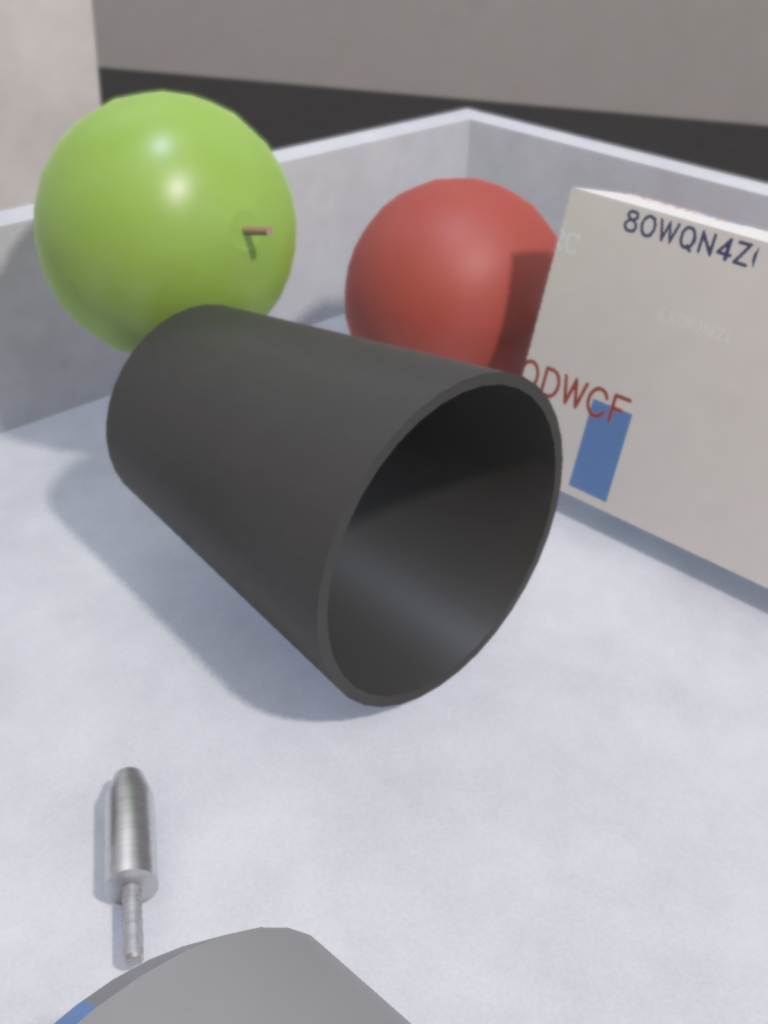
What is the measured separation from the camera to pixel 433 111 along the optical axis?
11.340 feet

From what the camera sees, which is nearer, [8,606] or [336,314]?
[8,606]

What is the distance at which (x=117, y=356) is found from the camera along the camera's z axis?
17.23 inches

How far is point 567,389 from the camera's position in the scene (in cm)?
36.8

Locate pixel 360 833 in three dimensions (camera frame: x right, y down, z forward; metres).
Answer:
(-0.005, 0.071, 0.262)

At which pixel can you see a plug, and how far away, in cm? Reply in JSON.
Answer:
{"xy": [130, 854], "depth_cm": 24.1}

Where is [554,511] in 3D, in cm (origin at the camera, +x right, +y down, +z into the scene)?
(4.5, 0.0, 31.4)

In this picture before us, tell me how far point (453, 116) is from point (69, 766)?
362 mm

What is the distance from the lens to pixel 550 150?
0.50m

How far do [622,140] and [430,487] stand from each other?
3149mm

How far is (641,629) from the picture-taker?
0.33m

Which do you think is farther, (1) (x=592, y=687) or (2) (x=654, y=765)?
(1) (x=592, y=687)

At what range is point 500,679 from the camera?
1.015 feet

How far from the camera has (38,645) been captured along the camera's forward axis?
315 mm

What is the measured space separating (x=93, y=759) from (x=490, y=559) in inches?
4.55

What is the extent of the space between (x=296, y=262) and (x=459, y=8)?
330.9 cm

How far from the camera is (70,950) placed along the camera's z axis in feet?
0.77

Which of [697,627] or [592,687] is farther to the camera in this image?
[697,627]
